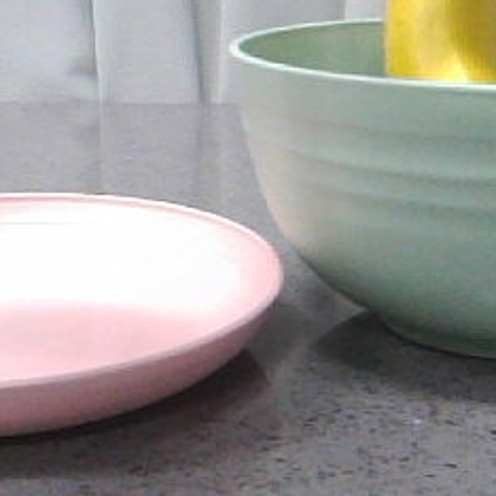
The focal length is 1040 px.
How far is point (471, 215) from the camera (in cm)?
28.6
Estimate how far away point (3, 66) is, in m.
0.825
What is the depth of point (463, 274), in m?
0.299
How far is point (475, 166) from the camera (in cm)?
27.8
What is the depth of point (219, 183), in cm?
88.8
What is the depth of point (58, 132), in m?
0.844
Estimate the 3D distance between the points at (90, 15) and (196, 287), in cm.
49.0
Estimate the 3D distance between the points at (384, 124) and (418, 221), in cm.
2.9
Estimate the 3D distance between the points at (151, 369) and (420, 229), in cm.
8.6
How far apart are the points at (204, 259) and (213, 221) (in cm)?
1.5
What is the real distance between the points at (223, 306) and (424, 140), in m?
0.123
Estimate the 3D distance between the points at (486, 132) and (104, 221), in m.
0.206
